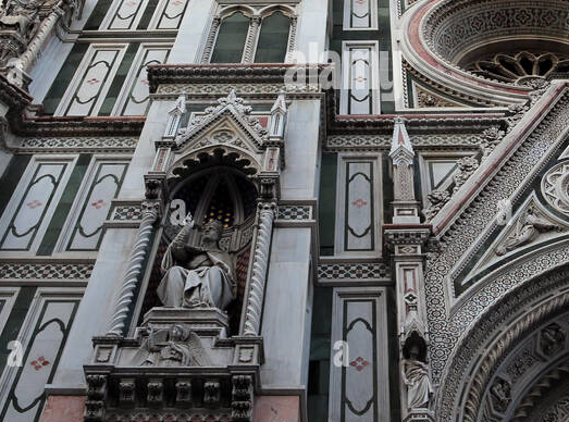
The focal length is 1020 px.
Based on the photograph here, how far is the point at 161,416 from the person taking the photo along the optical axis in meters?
6.99

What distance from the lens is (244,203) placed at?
9181mm

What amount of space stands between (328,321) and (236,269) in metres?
0.88

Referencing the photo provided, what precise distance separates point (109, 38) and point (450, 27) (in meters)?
4.56

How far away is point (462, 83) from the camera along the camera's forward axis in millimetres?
11805

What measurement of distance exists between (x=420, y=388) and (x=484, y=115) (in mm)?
4555

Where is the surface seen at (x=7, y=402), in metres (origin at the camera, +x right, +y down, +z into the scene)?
(-2.15, 1.48, 8.21)

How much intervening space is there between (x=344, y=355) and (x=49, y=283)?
284 cm

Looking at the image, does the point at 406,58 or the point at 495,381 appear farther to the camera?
the point at 406,58

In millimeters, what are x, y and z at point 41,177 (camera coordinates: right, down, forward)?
(-2504, -355, 10695)

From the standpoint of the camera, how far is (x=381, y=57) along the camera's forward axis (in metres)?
12.5

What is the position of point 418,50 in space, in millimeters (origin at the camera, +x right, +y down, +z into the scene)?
(1658, -1985, 12394)

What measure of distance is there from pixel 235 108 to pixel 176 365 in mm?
3389

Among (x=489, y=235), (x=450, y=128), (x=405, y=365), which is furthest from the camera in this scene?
(x=450, y=128)

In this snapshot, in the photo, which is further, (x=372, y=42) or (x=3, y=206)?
(x=372, y=42)

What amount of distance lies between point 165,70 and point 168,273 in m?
3.35

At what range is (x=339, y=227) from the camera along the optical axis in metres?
9.61

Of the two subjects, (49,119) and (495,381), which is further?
(49,119)

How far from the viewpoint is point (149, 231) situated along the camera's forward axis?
8474 mm

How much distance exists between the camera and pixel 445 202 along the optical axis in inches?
373

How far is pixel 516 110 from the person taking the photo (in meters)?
10.9

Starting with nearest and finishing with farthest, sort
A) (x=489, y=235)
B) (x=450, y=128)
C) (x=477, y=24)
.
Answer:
(x=489, y=235) → (x=450, y=128) → (x=477, y=24)

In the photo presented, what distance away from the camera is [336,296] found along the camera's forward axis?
8.85m
